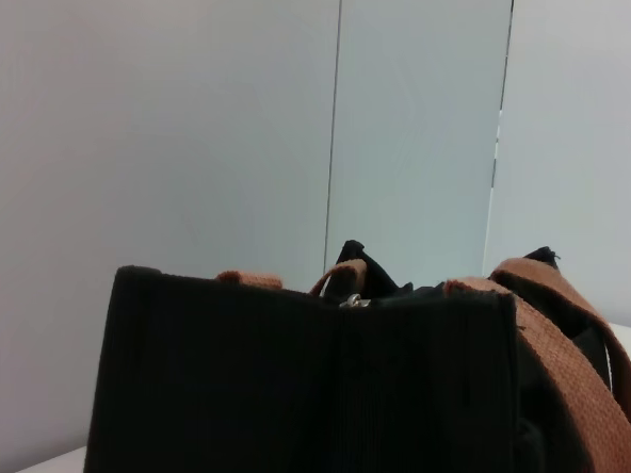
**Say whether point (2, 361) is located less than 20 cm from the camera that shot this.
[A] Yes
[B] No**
B

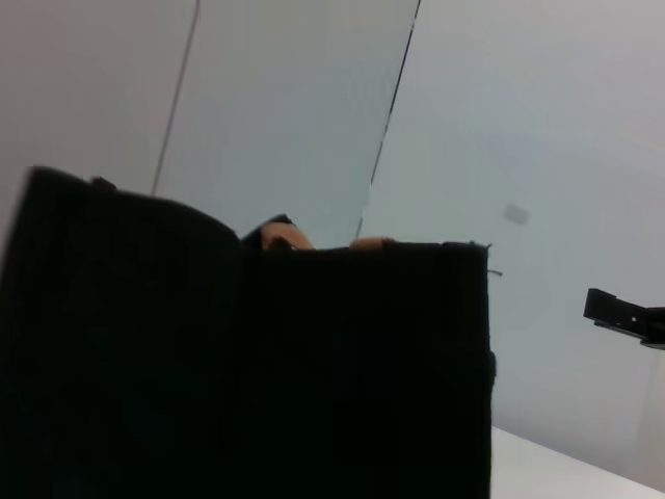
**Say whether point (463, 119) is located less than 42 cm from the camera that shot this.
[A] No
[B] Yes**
A

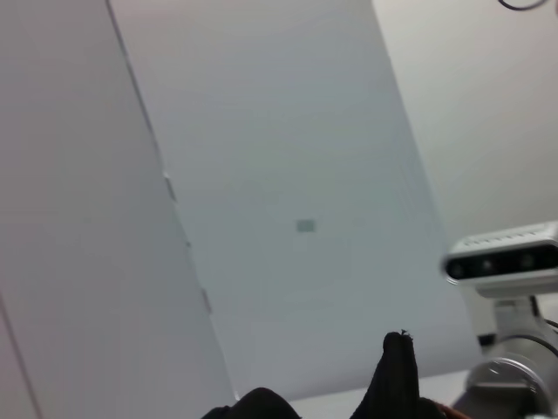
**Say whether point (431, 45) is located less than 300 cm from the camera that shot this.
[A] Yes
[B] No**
A

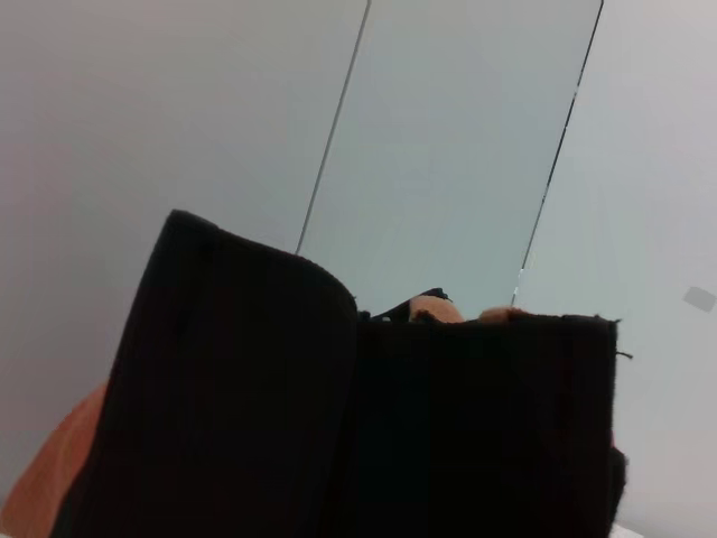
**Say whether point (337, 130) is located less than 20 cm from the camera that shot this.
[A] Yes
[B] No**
B

